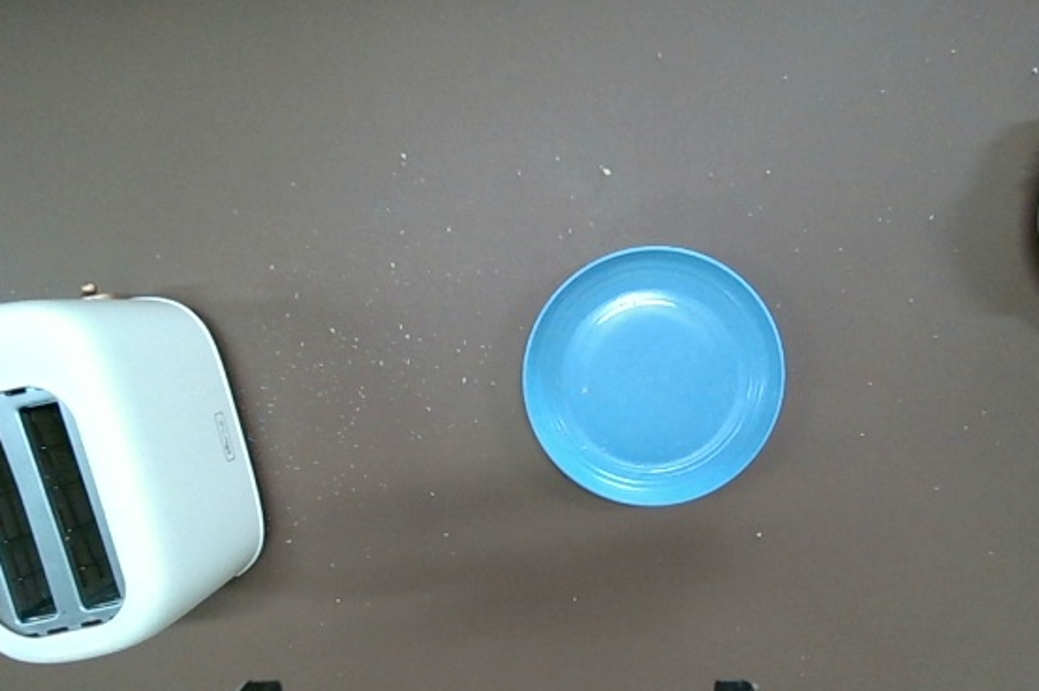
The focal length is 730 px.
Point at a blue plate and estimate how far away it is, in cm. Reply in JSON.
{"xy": [654, 378], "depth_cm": 56.6}
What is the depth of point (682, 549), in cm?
59.5
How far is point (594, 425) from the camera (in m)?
0.573
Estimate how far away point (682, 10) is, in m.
0.534
